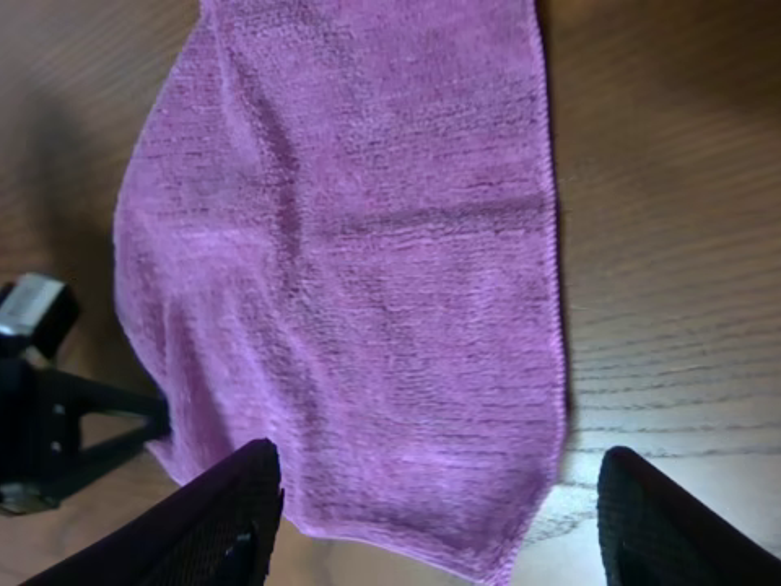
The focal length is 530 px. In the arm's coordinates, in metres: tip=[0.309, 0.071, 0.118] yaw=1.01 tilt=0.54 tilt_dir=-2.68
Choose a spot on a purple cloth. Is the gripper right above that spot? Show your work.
Purple cloth: at (335, 227)
Spot straight below the gripper: (588, 333)
Gap right in the image ~ -0.122 m
Gap up in the image ~ 0.039 m
Image right, in the arm's axes = (cos(yaw), sin(yaw)) = (cos(1.01), sin(1.01)) = (0.532, 0.847)
Image up, in the arm's axes = (-sin(yaw), cos(yaw)) = (-0.847, 0.532)
Move = gap right * image right + gap up * image up = -0.122 * (0.532, 0.847) + 0.039 * (-0.847, 0.532) = (-0.098, -0.083) m
Target = tip + move = (0.309, 0.071) + (-0.098, -0.083) = (0.211, -0.012) m
Length of the move = sqrt((-0.098)**2 + (-0.083)**2) = 0.128 m
Lined up (within 0.02 m)? 0.128 >= 0.02, so no
